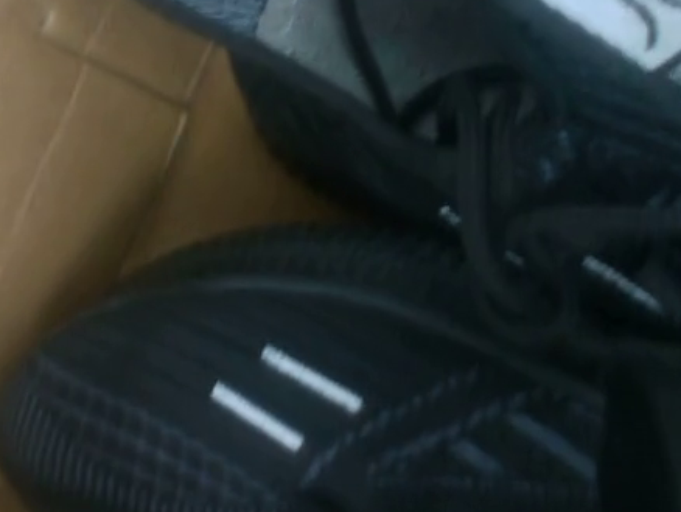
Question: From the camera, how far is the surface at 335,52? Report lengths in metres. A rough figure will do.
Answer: Around 0.18 m.

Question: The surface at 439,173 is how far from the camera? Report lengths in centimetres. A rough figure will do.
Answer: Around 18 cm.

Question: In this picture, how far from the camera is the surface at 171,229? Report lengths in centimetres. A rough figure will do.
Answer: Around 28 cm.

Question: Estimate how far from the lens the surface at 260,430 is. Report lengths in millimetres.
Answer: Around 171 mm.

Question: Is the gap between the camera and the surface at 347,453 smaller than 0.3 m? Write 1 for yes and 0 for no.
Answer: 1

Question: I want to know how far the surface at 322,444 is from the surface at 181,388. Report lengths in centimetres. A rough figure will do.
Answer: Around 3 cm.

